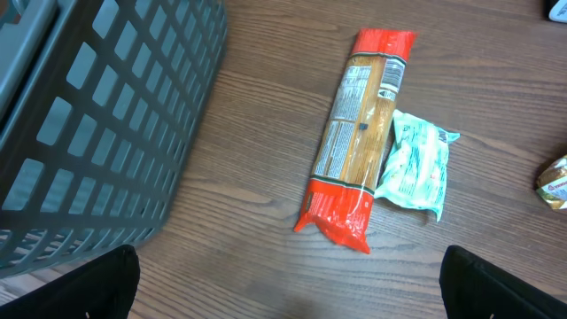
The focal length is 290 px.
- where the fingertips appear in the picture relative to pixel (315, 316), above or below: above
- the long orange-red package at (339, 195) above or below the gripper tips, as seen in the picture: above
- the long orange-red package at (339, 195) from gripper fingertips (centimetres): 24.2
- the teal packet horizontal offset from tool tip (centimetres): right 14.8
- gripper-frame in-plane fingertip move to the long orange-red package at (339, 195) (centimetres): right 6.3; down 10.9
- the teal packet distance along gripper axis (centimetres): 21.7
